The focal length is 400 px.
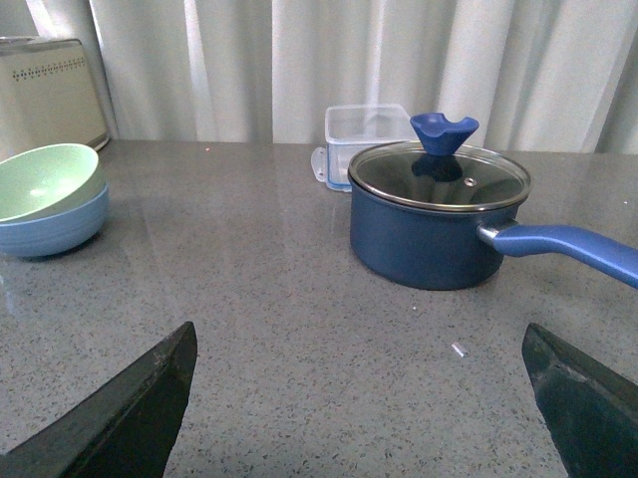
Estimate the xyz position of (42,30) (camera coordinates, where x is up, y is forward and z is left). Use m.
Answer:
(0.374, 0.688, 0.484)

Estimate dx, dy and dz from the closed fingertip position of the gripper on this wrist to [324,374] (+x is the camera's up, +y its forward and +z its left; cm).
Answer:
(-7.1, 18.0, 0.4)

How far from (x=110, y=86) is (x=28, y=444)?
81.3 cm

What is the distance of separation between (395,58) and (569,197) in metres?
0.348

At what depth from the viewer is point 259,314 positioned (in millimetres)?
335

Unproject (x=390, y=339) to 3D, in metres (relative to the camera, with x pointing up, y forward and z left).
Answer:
(-0.075, 0.310, -0.055)

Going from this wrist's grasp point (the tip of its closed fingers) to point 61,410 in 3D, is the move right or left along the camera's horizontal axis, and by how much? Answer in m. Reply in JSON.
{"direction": "left", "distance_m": 0.176}

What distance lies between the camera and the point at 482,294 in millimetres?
358

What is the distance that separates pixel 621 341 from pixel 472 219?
15.1cm

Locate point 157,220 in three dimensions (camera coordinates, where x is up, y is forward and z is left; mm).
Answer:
(28, 483, 198)

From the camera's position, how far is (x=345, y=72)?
27.17 inches

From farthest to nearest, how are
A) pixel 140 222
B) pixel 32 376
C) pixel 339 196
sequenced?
1. pixel 339 196
2. pixel 140 222
3. pixel 32 376

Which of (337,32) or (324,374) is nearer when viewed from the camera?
(324,374)

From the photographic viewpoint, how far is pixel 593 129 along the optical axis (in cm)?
69.7

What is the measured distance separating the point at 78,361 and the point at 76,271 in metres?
0.130

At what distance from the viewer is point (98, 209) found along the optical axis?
0.418 meters

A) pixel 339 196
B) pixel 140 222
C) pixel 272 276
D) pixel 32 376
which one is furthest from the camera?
pixel 339 196

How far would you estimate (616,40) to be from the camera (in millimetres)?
617

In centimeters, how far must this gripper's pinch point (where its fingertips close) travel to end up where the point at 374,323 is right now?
23.2

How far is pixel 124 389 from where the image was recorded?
0.240ft

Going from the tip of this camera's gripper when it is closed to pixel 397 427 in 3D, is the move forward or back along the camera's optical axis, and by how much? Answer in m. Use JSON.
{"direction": "forward", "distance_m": 0.145}

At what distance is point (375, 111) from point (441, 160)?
0.355 m

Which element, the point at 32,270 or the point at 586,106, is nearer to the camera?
the point at 32,270

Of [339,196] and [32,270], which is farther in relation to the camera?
[339,196]

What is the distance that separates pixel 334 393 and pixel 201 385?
91 mm

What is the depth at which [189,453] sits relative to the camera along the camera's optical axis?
0.232m

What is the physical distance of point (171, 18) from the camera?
2.190 ft
